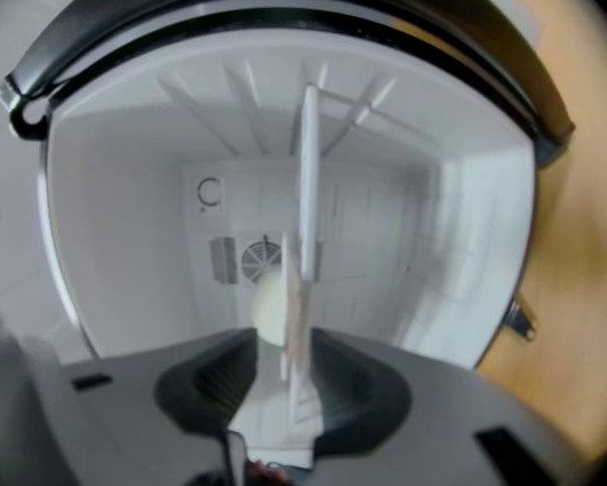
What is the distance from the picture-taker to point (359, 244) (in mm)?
300

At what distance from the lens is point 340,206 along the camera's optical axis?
11.03 inches

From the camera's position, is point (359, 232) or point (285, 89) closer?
point (285, 89)

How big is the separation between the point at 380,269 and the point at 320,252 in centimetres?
12.5

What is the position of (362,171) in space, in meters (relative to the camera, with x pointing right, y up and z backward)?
(0.098, 0.116, -0.269)

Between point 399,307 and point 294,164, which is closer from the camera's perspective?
point 294,164

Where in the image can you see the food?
[270,308]

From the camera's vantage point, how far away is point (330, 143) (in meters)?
0.184

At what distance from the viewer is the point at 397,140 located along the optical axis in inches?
6.00

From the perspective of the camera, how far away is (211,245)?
27.2 centimetres

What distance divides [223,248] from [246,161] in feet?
0.489

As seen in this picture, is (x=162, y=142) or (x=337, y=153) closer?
(x=162, y=142)

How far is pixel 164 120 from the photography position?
9.0cm

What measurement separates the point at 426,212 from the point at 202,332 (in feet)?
1.508

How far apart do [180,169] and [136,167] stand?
0.099 m

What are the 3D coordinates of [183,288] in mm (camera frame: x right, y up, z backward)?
(-197, -75, -239)

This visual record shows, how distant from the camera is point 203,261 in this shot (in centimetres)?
27.6

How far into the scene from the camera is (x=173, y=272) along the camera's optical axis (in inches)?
8.34

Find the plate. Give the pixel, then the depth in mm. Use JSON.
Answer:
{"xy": [306, 221], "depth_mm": 113}
